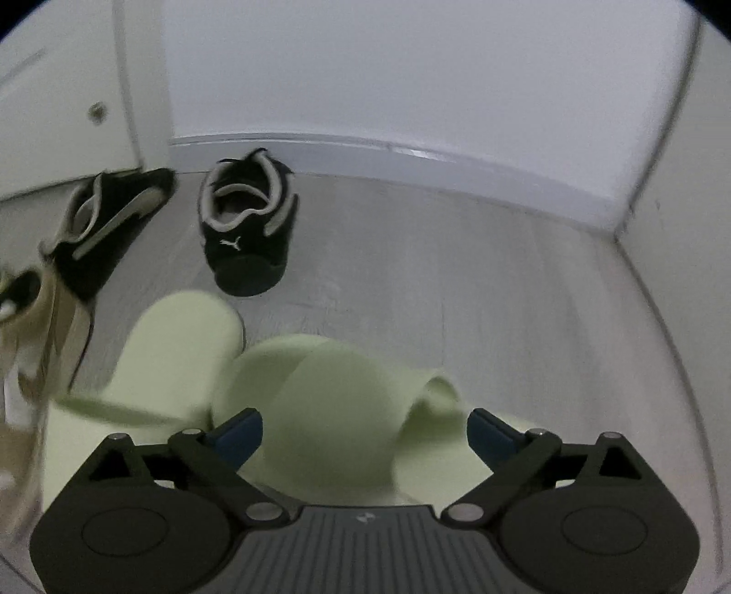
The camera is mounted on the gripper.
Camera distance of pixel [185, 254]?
31.9 cm
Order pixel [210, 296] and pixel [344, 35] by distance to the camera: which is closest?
pixel [210, 296]
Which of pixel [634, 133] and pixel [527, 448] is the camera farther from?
pixel [634, 133]
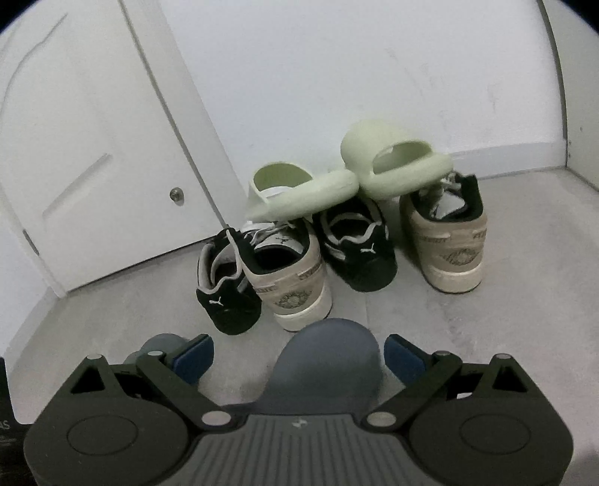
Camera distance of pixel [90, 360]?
7.1 cm
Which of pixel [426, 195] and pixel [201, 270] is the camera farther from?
pixel [201, 270]
